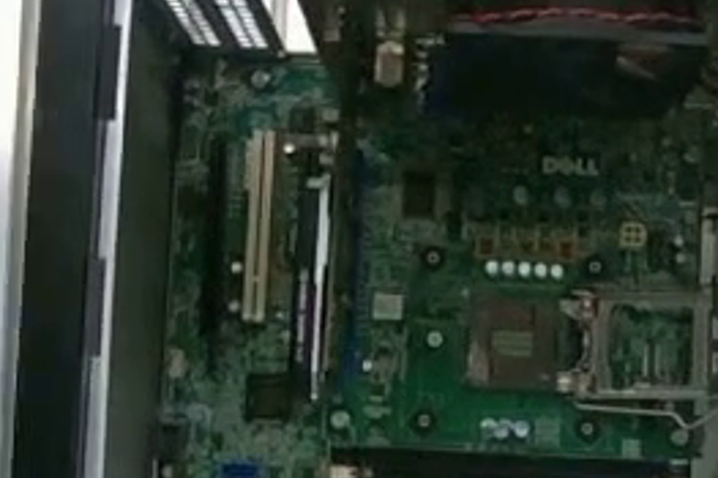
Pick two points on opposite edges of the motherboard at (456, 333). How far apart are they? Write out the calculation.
True size ≈ 24.5 cm
Edge pixels: (169, 315), (711, 349)
Apparent size = sqrt((711 - 169)^2 + (349 - 315)^2) = 543 px
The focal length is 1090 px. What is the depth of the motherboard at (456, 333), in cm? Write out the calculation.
Distance = focal length * true size / apparent size = 1090 * 24.5 / 543 = 49.2 cm
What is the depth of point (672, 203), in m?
0.504
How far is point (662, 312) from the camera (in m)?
0.502
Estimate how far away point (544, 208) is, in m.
0.502
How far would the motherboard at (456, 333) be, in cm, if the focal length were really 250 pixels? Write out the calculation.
Distance = focal length * true size / apparent size = 250 * 24.5 / 543 = 11.3 cm
